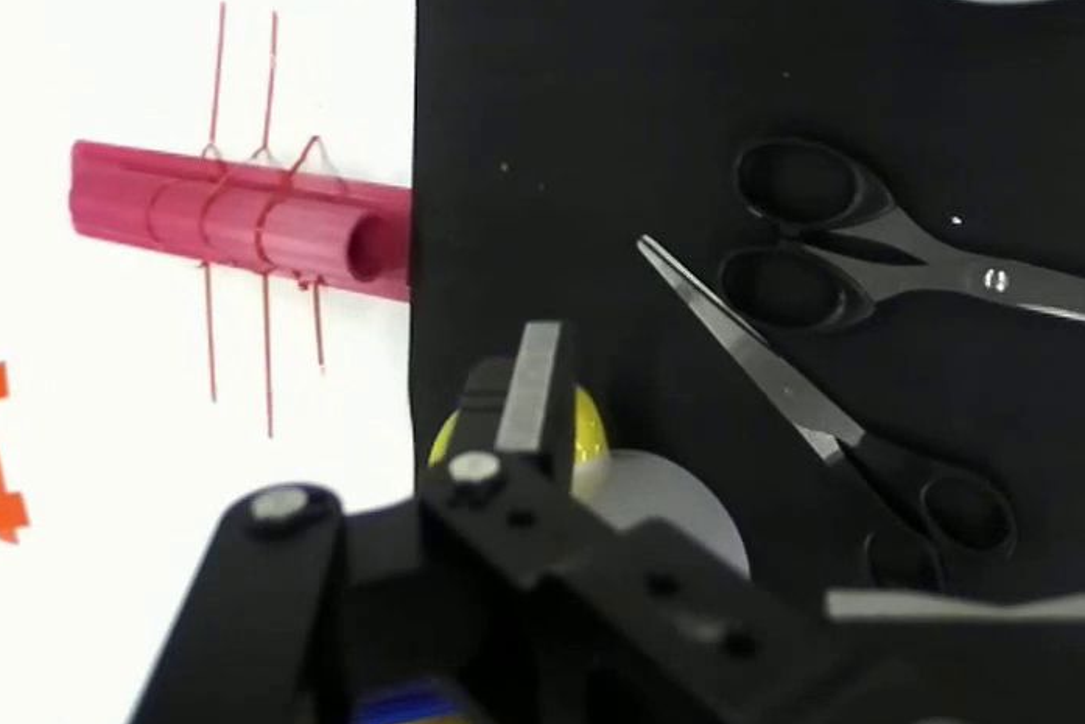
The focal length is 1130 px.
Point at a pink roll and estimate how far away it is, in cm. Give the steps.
Position in the image: (231, 215)
Endpoints: (232, 268), (250, 164)
Size in the image = √((250 - 232)² + (268 - 164)²) = 106 px
Real size ≈ 4.4 cm
Depth = focal length · real size / size in the image = 1130 · 4.4 / 106 = 46.9 cm
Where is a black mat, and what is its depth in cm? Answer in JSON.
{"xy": [573, 61], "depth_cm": 38.1}
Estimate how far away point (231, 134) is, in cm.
46.1
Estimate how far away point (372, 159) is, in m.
0.428
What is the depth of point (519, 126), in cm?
39.3
